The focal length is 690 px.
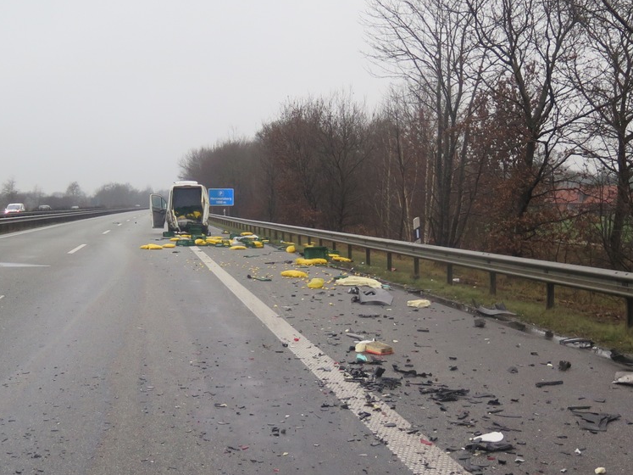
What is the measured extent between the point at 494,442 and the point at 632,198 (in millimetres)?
15058

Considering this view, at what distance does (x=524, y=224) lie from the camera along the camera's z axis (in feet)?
69.2

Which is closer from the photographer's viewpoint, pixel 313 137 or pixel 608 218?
pixel 608 218

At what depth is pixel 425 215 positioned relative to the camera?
43722 mm

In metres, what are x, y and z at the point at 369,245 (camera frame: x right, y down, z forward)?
(1.25, 0.21, 16.83)

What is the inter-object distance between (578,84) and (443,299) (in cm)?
1015

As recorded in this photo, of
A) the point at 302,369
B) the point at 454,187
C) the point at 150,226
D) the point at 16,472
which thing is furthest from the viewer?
the point at 150,226

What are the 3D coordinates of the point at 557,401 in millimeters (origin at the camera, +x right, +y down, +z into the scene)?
(1962, 1344, 5703)

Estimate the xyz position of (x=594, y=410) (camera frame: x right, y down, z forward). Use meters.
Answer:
(2.16, 1.36, 5.46)

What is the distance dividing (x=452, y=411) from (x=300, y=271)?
10241mm

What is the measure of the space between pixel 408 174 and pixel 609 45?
1097 inches

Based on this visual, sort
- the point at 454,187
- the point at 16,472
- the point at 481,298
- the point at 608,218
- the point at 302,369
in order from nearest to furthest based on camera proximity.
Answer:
the point at 16,472 → the point at 302,369 → the point at 481,298 → the point at 608,218 → the point at 454,187

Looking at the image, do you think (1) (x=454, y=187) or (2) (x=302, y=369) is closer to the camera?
(2) (x=302, y=369)

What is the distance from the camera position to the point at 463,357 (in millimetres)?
7325

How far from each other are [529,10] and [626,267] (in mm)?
8412

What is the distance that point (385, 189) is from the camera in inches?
2124

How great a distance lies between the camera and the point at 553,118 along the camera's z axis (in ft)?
68.8

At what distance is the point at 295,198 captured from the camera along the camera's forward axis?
5272cm

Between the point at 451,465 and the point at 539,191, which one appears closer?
the point at 451,465

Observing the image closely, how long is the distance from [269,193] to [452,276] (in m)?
51.6

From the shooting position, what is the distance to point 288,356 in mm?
7221

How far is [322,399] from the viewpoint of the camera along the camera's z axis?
5642 mm

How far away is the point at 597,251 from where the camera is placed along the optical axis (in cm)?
1980
